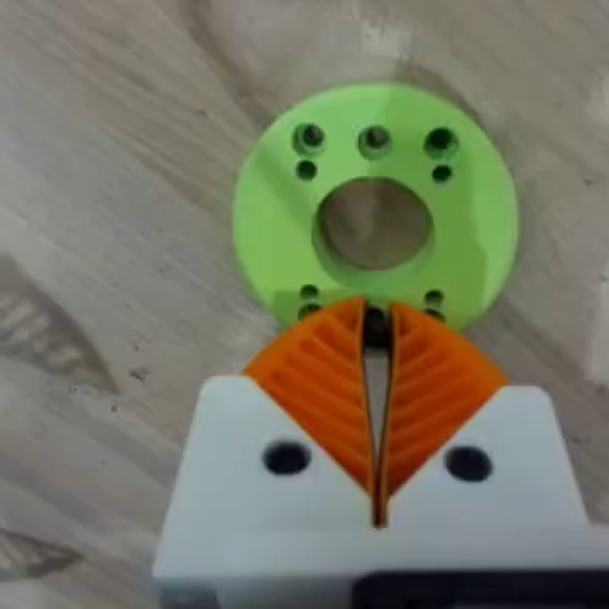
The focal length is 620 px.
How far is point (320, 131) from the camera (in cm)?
19.8
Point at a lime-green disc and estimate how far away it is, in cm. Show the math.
Pixel: (474, 222)
Edge pixels: (234, 200), (516, 208)
Size in the image = sqrt((516 - 234)^2 + (208 - 200)^2) = 282 px
Physical size ≈ 9.0 cm
Distance = focal length * physical size / size in the image = 620 * 9.0 / 282 = 19.8 cm
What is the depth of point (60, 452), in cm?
26.4
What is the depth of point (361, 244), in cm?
21.1
